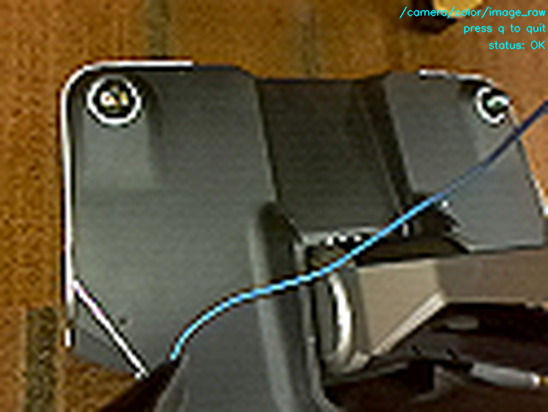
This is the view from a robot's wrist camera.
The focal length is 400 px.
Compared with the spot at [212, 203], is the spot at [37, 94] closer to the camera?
No

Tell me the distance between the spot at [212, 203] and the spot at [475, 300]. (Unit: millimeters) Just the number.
263

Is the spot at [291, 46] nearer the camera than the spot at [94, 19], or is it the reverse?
spot at [94, 19]

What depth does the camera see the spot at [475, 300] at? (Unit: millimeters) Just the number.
266

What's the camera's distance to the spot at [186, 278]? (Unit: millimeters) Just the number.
397

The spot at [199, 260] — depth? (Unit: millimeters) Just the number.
406

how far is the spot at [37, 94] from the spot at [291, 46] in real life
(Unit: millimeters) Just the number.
509

